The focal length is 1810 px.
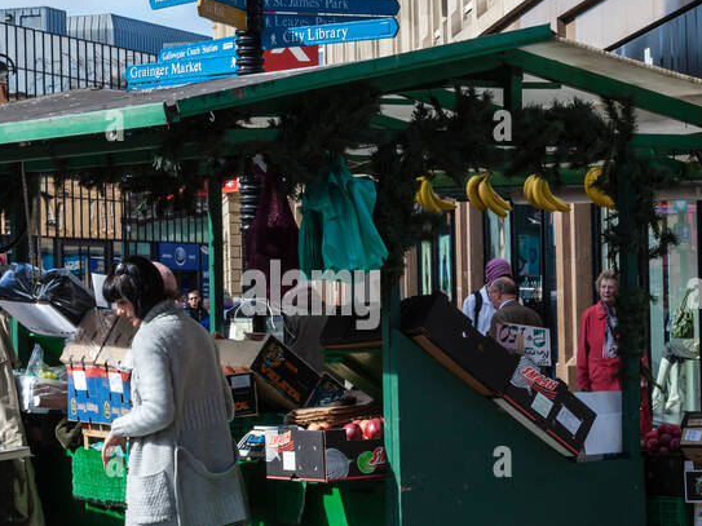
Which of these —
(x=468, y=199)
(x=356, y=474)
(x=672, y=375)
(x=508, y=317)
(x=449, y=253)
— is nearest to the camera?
(x=356, y=474)

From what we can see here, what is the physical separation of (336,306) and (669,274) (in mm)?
10521

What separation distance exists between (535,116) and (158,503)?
2.26 m

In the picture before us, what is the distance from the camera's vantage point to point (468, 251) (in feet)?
82.9

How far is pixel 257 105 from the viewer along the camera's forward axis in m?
7.25

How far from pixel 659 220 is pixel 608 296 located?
13.4 feet

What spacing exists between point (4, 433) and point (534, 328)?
2.70 meters

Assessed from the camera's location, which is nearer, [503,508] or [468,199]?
[503,508]

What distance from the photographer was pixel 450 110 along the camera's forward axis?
26.1 feet

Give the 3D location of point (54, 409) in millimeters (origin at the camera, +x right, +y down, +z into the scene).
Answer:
(-1495, 737, 9091)

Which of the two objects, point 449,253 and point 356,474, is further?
point 449,253

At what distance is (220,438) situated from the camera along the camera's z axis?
7556mm

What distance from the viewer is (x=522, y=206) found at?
2108 cm

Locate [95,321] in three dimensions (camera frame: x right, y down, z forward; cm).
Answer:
(-125, 28, 883)

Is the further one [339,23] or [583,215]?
[583,215]

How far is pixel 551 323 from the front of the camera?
2124 cm

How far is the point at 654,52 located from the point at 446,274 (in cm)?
1008

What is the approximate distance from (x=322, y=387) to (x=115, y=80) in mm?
4249

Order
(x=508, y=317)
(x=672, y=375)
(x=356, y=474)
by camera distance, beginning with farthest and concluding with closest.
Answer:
1. (x=672, y=375)
2. (x=508, y=317)
3. (x=356, y=474)

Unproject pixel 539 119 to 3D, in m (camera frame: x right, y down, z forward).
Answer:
(0.79, -0.60, 7.69)

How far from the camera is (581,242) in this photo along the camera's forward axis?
20100 millimetres

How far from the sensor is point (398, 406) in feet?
23.3

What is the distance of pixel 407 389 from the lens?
7.12 metres
